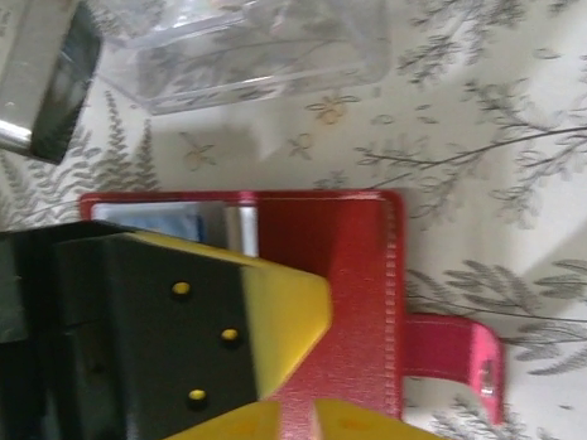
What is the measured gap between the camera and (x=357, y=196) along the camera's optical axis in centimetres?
16.2

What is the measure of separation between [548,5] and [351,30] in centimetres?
6.0

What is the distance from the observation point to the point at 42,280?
0.383 feet

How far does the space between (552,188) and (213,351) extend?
10.7 centimetres

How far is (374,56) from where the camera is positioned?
0.17 meters

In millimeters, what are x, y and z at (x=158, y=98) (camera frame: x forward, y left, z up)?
(211, 58, 51)

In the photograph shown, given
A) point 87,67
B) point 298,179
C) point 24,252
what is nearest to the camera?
point 24,252

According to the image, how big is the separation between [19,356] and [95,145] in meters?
0.14

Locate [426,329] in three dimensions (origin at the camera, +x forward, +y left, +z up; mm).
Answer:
(163, -44, -37)

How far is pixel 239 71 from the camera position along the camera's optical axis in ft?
0.62

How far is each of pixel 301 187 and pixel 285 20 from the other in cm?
6.0

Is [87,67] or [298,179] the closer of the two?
[87,67]

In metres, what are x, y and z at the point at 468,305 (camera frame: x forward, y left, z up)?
(0.158, -0.057, -0.028)

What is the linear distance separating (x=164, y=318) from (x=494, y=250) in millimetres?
101

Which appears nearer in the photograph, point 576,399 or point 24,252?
point 24,252

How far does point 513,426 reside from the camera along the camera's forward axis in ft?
0.51

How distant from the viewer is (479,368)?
0.16 metres

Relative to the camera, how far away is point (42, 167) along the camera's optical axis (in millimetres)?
252

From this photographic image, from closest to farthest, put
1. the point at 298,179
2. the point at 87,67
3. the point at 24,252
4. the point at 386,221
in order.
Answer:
1. the point at 24,252
2. the point at 87,67
3. the point at 386,221
4. the point at 298,179

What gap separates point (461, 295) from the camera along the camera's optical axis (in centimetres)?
15.9

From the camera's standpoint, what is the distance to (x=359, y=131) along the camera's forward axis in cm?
17.1

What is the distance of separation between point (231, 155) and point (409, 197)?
73 millimetres

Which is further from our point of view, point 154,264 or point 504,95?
point 504,95
